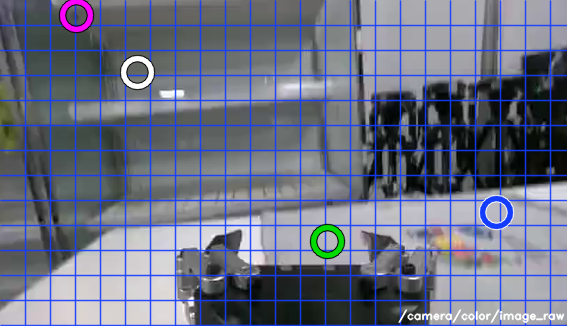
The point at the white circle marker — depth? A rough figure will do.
129 cm
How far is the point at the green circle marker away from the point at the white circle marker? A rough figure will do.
118 cm
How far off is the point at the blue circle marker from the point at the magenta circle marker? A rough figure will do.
134 cm
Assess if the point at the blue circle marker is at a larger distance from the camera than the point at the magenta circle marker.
no
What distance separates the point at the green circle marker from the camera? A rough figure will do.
52 cm
